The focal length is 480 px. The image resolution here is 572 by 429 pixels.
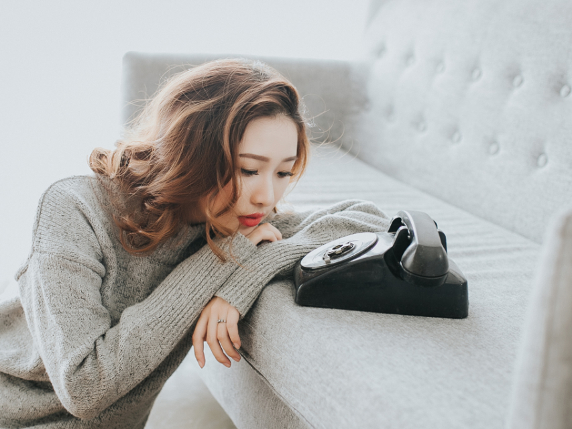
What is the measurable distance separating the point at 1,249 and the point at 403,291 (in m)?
1.47

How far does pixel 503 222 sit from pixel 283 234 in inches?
29.0

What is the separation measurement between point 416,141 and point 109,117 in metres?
1.13

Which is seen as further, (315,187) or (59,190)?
(315,187)

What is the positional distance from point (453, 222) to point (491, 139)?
300 millimetres

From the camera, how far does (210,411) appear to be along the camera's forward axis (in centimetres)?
122

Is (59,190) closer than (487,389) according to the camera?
No

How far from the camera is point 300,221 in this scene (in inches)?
39.5

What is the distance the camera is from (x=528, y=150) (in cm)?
130

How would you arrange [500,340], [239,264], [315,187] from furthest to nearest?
[315,187] → [239,264] → [500,340]

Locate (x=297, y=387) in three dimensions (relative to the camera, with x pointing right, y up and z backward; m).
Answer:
(0.02, -0.24, -0.66)

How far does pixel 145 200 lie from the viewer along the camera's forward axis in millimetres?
853

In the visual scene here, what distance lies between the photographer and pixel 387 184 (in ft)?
5.31

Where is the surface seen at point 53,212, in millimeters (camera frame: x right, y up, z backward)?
(-372, 4, -766)

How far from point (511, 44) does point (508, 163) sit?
33cm

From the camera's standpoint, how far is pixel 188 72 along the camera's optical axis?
91 centimetres

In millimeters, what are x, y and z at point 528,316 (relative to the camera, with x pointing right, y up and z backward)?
(214, -90, -426)

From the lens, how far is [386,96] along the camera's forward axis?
1.79 meters

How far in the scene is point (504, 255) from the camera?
1108 mm

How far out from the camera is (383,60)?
1836 millimetres

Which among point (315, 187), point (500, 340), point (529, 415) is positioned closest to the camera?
point (529, 415)

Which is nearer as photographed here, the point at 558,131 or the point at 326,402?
the point at 326,402

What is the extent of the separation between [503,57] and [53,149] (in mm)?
1503
